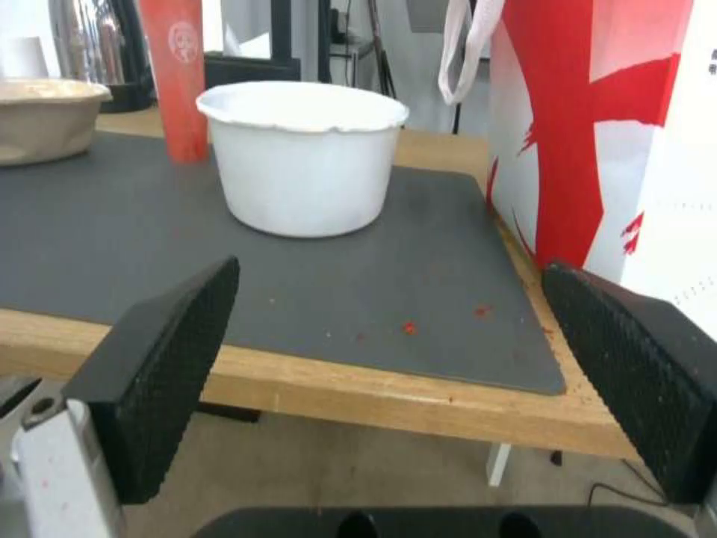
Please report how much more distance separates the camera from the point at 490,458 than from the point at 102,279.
87.0 centimeters more distance.

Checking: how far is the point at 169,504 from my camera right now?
I'd estimate 98.9 centimeters.

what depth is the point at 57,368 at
It's roughly 23.3 centimeters from the lens.

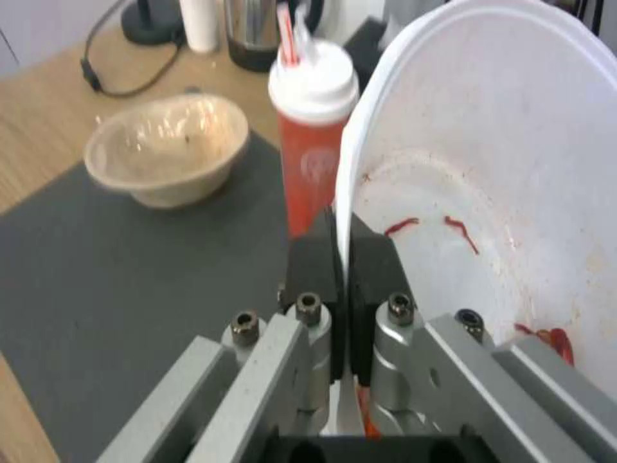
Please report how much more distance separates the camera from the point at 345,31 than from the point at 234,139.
18.7 centimeters more distance.

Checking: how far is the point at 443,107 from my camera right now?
I'd estimate 18.2 centimeters.

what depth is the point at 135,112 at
It's roughly 45.5 centimeters from the lens.

